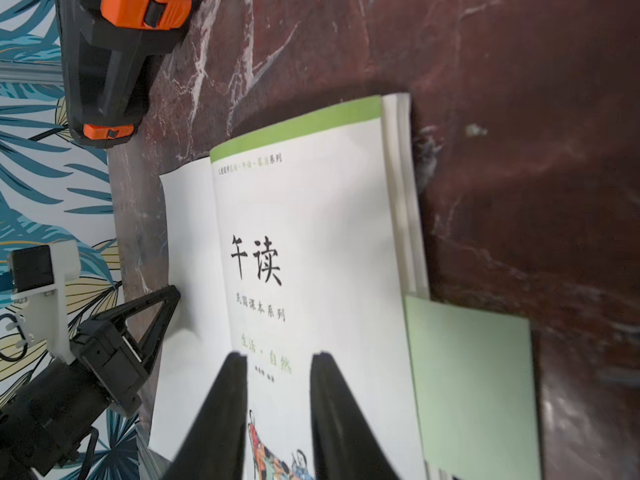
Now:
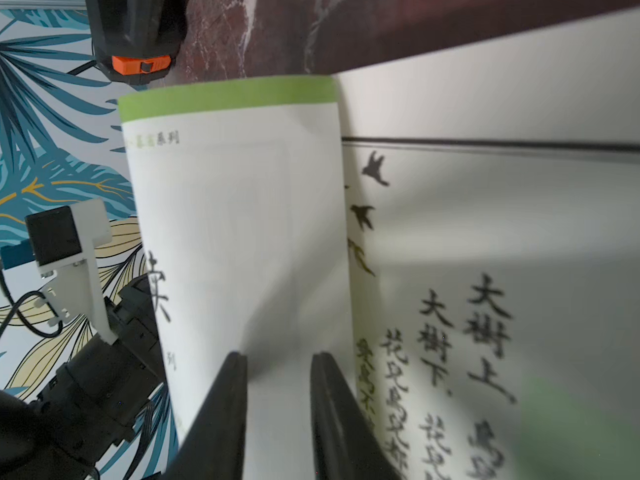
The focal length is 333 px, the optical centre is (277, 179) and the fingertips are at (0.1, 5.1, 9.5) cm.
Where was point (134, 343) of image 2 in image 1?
[92, 359]
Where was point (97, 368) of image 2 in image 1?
[55, 385]
